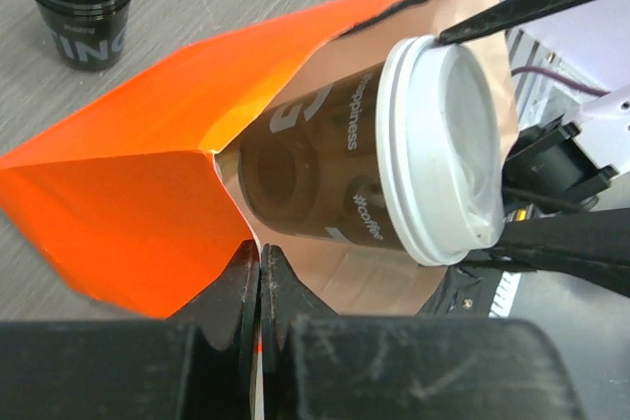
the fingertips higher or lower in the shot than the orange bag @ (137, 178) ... lower
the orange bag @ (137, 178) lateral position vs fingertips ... 0.044 m left
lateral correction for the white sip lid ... right
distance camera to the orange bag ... 0.158 m
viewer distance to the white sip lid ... 0.137 m
